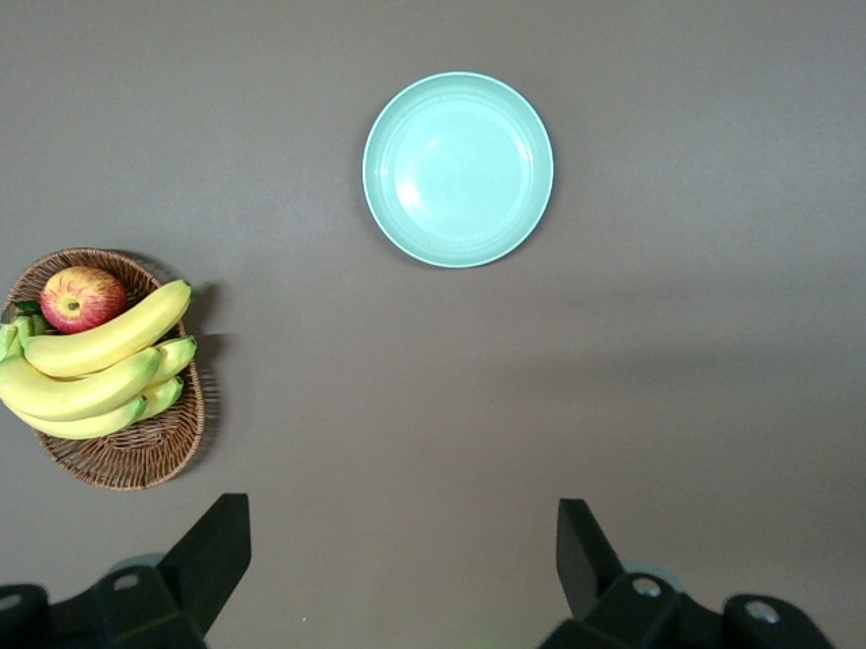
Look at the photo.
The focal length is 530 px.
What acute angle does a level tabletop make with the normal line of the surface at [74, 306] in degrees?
79
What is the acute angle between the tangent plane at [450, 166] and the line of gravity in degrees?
89
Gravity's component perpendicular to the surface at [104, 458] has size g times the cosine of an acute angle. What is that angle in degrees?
30
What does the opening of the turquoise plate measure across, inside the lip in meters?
0.188
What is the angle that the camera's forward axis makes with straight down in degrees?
9
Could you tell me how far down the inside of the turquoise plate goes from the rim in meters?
0.021
